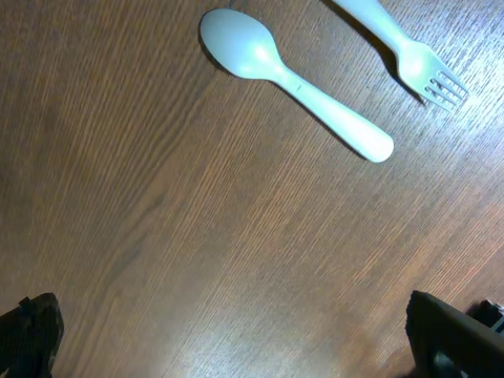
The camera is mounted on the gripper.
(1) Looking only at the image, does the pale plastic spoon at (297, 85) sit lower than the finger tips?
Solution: No.
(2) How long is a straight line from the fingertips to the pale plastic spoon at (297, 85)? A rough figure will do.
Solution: 17 centimetres.
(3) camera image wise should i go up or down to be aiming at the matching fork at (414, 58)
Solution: Up.
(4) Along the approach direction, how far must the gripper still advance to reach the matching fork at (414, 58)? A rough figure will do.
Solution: 16 centimetres.
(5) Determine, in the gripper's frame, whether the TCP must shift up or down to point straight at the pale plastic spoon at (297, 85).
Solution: Up.
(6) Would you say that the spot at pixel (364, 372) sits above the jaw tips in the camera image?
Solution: No.
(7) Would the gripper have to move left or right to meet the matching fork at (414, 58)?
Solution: Right.
